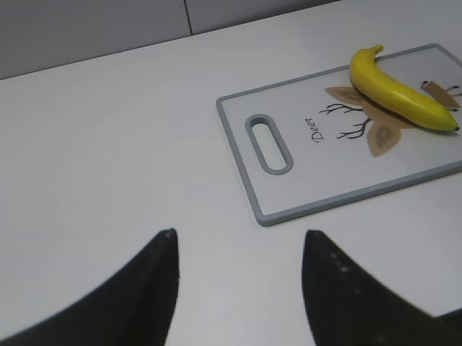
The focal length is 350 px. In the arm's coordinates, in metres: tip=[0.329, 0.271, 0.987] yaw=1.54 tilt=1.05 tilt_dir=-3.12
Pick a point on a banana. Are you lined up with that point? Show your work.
Banana: pixel (397, 89)
Spot straight below the gripper: below the picture
Offset right in the picture ≈ 0.187 m
Offset up in the picture ≈ 0.307 m
Picture right, in the arm's axes = (cos(yaw), sin(yaw)) = (cos(1.54), sin(1.54)) = (0.031, 1.000)
Picture up, in the arm's axes = (-sin(yaw), cos(yaw)) = (-1.000, 0.031)
Move = offset right × picture right + offset up × picture up = 0.187 × (0.031, 1.000) + 0.307 × (-1.000, 0.031) = (-0.301, 0.197) m
Target = tip + move = (0.329, 0.271) + (-0.301, 0.197) = (0.028, 0.468) m
Length of the move = √((-0.301)² + 0.197²) = 0.360 m
Lined up (within 0.02 m)? 0.360 ≥ 0.02, so no
